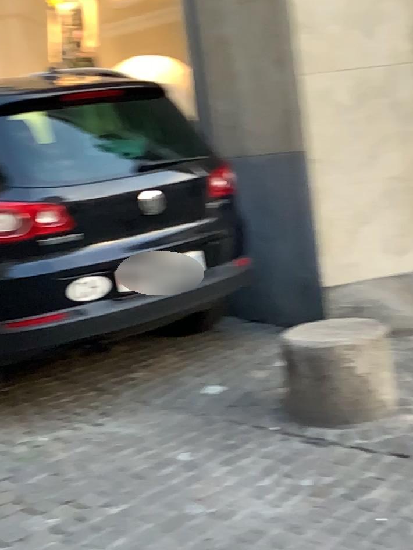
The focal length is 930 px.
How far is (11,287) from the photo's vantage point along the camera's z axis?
4.44 m

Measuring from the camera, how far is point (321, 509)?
336 centimetres

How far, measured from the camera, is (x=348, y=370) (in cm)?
409

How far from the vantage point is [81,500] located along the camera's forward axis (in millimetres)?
3565

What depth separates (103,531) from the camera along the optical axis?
3300 mm

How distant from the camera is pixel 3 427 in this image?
4482mm

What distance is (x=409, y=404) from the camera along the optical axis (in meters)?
4.34

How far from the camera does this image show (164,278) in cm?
470

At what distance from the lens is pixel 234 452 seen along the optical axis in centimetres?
394
